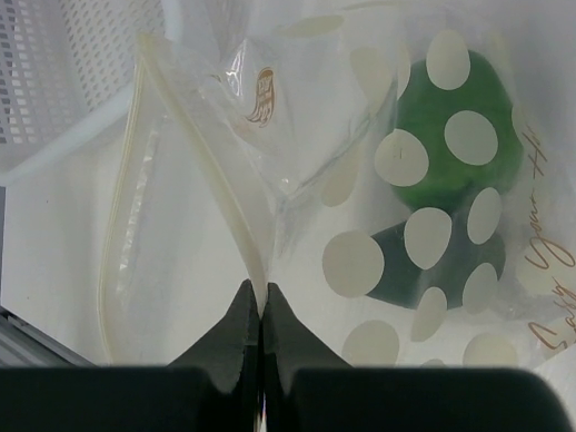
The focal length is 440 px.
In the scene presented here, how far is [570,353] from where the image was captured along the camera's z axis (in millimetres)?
274

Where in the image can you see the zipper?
(206,175)

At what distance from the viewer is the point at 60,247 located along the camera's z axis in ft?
1.702

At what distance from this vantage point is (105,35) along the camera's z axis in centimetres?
45.1

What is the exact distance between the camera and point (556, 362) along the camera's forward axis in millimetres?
278

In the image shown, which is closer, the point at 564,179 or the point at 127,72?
the point at 564,179

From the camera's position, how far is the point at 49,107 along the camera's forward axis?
45.8 cm

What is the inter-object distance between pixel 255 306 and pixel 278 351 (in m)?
0.032

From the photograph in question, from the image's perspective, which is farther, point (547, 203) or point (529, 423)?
point (547, 203)

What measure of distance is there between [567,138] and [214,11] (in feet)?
0.960

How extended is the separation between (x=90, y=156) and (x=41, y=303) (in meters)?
0.218

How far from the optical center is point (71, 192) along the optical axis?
50.0 cm

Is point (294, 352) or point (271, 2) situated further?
point (271, 2)

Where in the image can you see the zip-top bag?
[406, 242]

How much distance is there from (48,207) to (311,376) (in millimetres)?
577

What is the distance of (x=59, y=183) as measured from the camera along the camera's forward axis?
0.511 metres

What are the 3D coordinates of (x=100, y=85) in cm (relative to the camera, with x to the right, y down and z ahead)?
(-20.0, -13.9, 45.8)

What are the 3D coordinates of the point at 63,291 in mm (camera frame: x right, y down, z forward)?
(-279, 93, 522)

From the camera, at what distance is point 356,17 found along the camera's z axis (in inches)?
12.57
